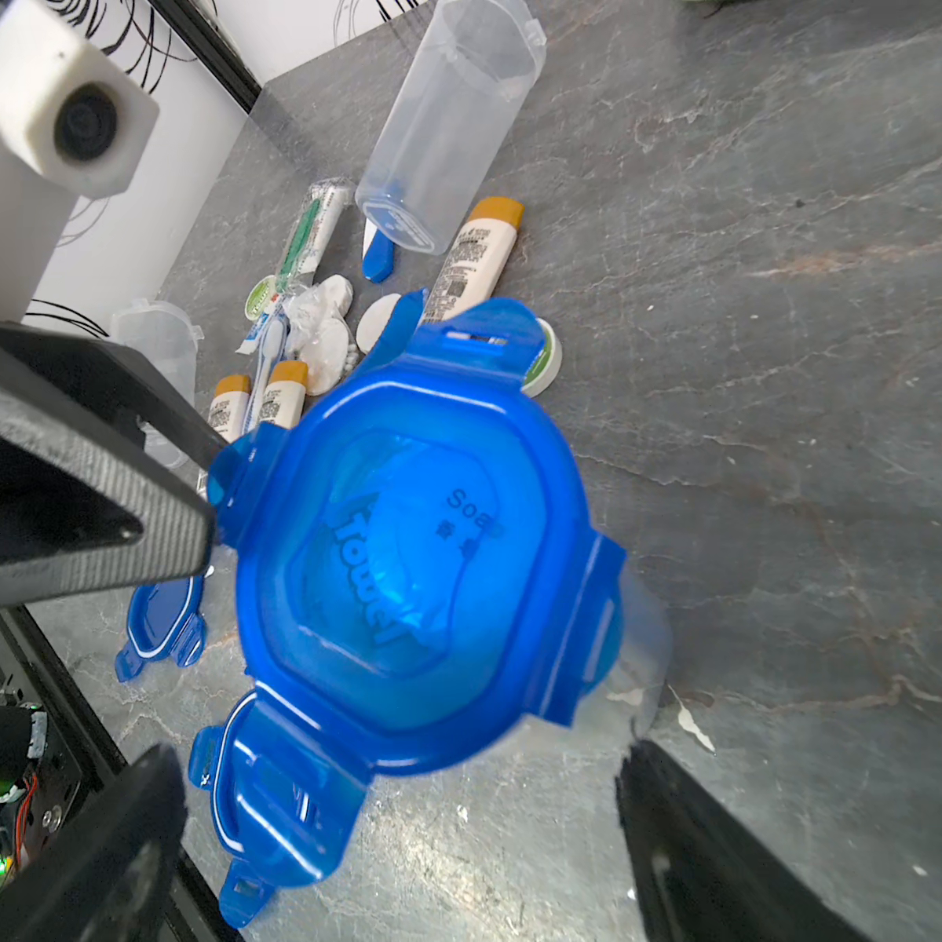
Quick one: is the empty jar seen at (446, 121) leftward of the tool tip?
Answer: No.
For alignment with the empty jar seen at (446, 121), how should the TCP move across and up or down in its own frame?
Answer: 2.5 cm to the right, 12.4 cm up.
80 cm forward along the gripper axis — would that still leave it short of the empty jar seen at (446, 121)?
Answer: No.
